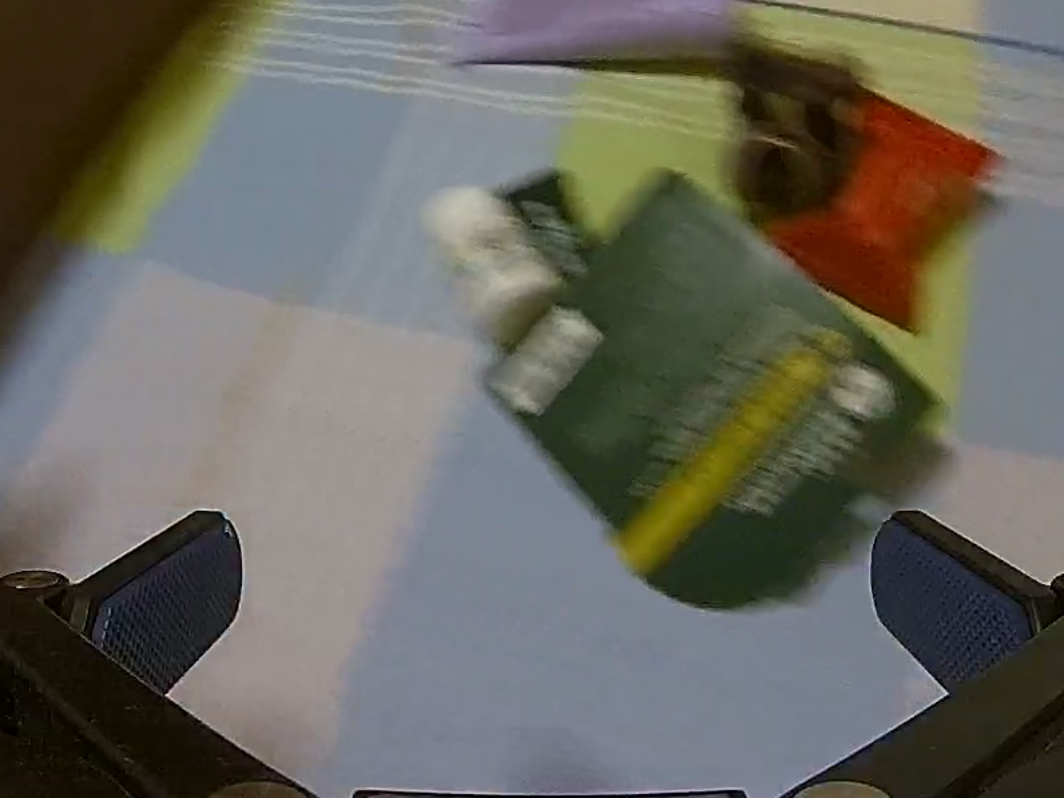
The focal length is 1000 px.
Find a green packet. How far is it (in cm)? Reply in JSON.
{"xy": [695, 382], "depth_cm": 27.6}
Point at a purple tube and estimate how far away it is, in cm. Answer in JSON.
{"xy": [576, 20], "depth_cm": 36.8}
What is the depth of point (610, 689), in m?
0.256
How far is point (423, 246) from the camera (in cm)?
34.2
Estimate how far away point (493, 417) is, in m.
0.304
